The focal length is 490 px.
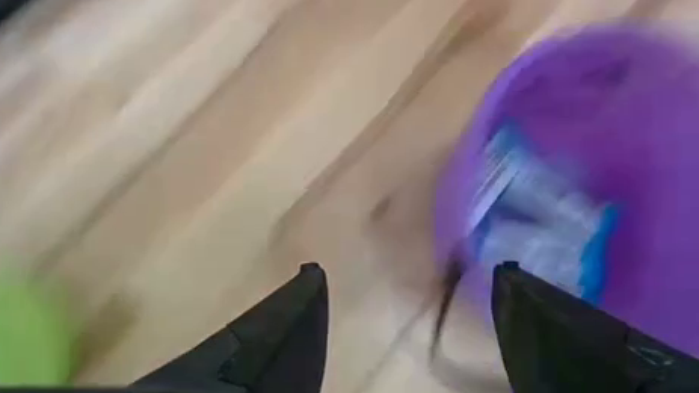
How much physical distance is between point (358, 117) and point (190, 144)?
120 millimetres

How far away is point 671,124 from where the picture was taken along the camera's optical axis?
28.0 centimetres

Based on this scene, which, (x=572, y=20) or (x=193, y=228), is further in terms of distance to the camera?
(x=572, y=20)

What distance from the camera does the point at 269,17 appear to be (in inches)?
14.22

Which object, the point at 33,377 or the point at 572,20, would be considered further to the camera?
the point at 572,20

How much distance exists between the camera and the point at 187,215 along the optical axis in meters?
0.340

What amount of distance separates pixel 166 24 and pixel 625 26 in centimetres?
29.5

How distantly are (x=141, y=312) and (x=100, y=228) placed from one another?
2.46 inches

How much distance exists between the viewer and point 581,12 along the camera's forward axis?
0.382m

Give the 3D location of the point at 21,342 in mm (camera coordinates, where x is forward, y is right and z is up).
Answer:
(244, -161, -72)

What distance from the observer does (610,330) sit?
0.236 ft

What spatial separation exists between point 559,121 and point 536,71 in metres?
0.089

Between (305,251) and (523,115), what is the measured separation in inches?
6.96

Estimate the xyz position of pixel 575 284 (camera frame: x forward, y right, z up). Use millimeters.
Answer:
(325, 154, -60)

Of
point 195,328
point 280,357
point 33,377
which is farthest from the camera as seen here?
point 195,328

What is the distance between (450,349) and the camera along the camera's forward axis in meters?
0.341

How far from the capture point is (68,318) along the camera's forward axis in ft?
1.066

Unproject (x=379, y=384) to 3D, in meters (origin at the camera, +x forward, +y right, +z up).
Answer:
(0.335, 0.021, -0.130)

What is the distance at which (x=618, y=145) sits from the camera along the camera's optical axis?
319 millimetres

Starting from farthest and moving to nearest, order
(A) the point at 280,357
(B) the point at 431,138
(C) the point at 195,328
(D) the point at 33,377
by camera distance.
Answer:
(B) the point at 431,138 > (C) the point at 195,328 > (D) the point at 33,377 > (A) the point at 280,357

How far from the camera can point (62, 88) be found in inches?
13.51

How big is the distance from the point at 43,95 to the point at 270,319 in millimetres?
341
